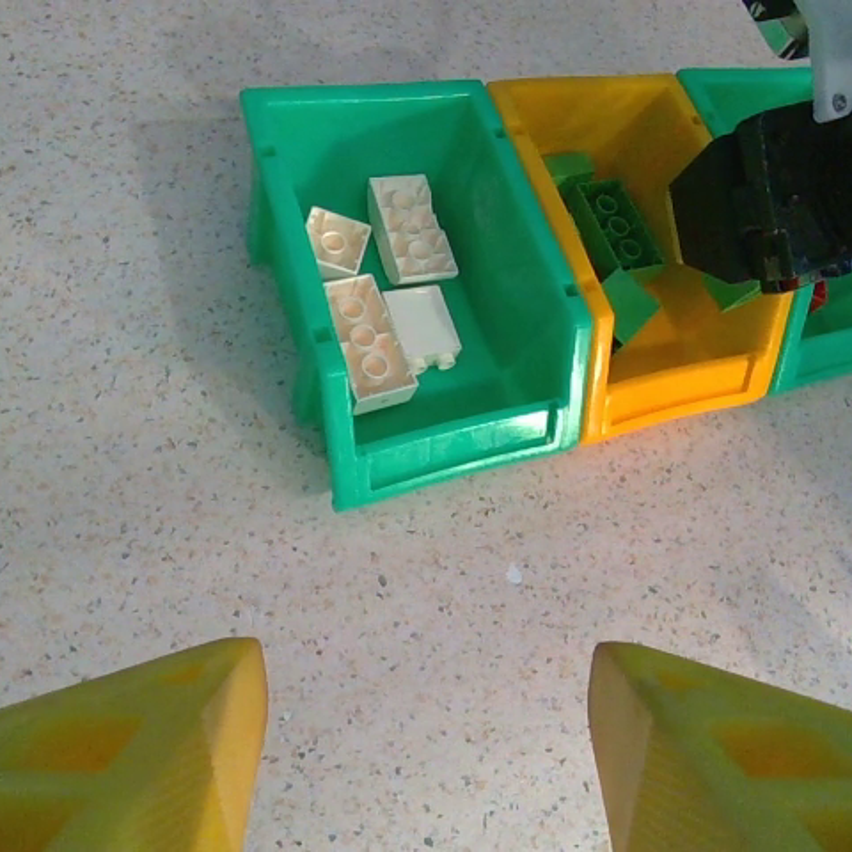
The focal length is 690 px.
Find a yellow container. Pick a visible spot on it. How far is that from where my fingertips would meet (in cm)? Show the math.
Where the fingertips would meet: at (426, 678), depth ≈ 9.3 cm
Yellow container: at (639, 110), depth ≈ 38.4 cm
Ahead = object depth - fingertip depth = 38.4 - 9.3 = 29.1 cm
Right of the fingertips ≈ 12.3 cm
Down from the fingertips ≈ -21.0 cm
Straight-line distance = √(ahead² + right² + down²) = √(29.1² + 12.3² + (-21.0)²) = 37.9 cm
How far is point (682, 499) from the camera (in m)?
0.37
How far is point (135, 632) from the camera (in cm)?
27.7
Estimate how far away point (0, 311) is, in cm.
31.4
